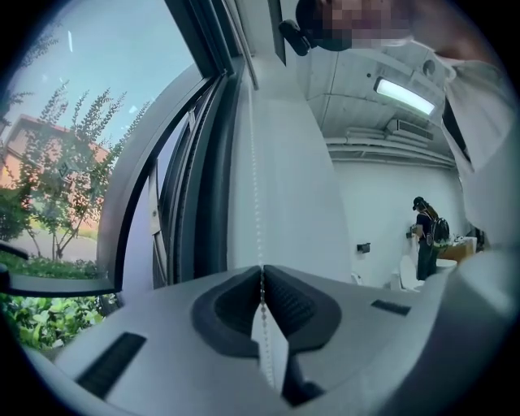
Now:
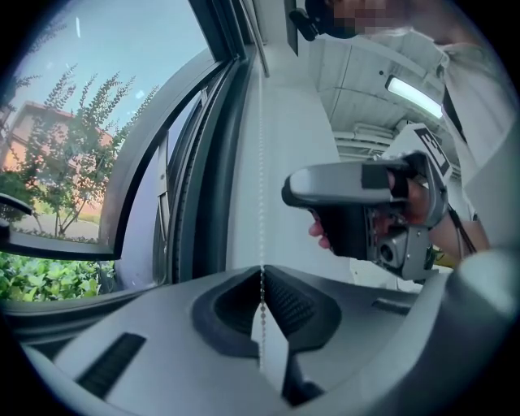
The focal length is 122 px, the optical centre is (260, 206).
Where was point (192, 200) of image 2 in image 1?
[186, 236]
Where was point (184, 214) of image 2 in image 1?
[179, 254]
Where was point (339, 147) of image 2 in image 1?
[331, 153]
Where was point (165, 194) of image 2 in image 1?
[157, 227]
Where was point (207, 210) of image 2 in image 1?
[202, 244]
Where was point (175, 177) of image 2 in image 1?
[166, 206]
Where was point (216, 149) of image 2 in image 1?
[207, 174]
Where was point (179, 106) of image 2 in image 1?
[166, 125]
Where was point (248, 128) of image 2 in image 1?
[240, 148]
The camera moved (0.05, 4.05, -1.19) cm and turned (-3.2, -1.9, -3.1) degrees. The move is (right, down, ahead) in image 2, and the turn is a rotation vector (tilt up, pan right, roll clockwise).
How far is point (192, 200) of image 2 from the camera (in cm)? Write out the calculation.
In image 1: (186, 236)
Lens distortion: too large to triangulate
Depth ~ 18.4 cm
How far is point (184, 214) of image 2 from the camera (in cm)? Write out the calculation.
In image 1: (179, 254)
Lens distortion: too large to triangulate
Depth ~ 16.5 cm
